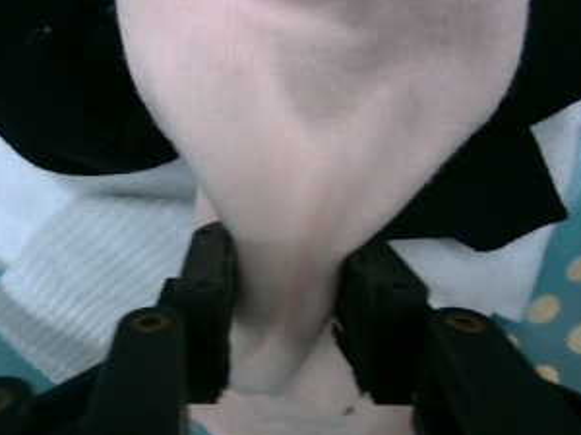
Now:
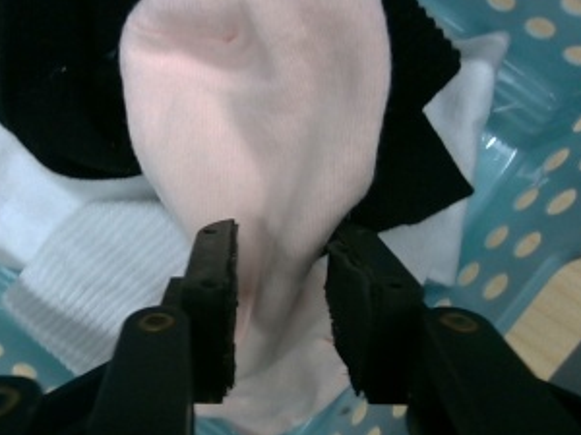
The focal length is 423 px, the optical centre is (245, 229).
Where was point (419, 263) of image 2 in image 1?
[484, 295]
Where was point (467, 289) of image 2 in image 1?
[540, 327]
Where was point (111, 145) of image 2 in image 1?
[110, 138]
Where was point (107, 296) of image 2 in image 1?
[105, 309]
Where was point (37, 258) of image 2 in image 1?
[21, 260]
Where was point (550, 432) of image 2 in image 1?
on the gripper
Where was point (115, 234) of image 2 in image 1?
[114, 239]
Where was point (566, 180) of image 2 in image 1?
out of view
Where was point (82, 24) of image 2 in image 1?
out of view
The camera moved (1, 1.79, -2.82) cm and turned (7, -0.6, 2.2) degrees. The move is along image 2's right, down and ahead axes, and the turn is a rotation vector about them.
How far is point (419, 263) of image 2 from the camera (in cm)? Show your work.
In image 1: (484, 295)
Lens distortion: small
Corrected for the turn = (484, 295) rotated by (-7, 0.6, -2.2) degrees = (500, 340)
Disparity in x = 500 − 419 = 81 px
Pixels from centre = 500 − 245 = 255 px
Depth = (focal length × move right − pixels from centre × move ahead) / disparity = (423 × 1 − 255 × (-2.82)) / 81 = (423 − (-719.1)) / 81 = 1142.1 / 81 = 14.1 cm
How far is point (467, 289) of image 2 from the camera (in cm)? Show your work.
In image 1: (540, 327)
Lens distortion: small
Corrected for the turn = (540, 327) rotated by (-7, 0.6, -2.2) degrees = (562, 372)
Disparity in x = 562 − 467 = 95 px
Pixels from centre = 562 − 245 = 317 px
Depth = (focal length × move right − pixels from centre × move ahead) / disparity = (423 × 1 − 317 × (-2.82)) / 95 = (423 − (-893.94)) / 95 = 1316.94 / 95 = 13.9 cm
